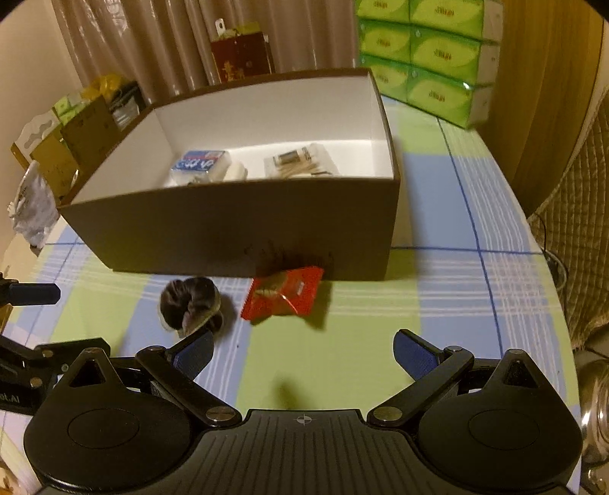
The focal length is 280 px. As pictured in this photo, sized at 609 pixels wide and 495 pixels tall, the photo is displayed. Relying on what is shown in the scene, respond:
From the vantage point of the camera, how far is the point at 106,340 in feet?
0.829

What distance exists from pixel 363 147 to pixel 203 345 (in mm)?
360

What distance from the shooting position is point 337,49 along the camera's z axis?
3.644 ft

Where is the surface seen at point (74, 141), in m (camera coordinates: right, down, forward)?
(-0.963, -0.520, 0.829)

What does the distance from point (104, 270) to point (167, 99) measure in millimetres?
273

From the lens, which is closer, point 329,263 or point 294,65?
point 329,263

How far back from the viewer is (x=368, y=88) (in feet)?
1.050

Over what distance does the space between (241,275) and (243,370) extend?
0.313ft

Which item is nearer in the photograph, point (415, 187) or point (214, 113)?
point (415, 187)

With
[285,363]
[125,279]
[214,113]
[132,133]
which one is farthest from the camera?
[214,113]

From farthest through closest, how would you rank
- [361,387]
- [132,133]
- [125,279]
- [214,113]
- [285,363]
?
[214,113], [132,133], [125,279], [285,363], [361,387]

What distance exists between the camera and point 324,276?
261 mm

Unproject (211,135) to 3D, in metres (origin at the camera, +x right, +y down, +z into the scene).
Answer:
(-0.147, -0.208, 0.408)

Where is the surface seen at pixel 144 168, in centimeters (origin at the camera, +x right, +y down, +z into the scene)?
(-24.3, -14.8, 37.2)

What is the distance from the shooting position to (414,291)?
24.4 centimetres

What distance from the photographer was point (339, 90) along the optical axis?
0.329 meters

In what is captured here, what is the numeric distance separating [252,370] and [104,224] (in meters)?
0.200

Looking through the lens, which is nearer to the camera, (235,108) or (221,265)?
(221,265)

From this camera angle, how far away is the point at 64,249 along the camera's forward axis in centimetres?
36.6

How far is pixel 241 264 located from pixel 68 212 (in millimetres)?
201

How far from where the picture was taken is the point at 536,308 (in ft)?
0.686

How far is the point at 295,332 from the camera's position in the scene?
237 mm

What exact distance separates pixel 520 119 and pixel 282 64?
119.9 cm
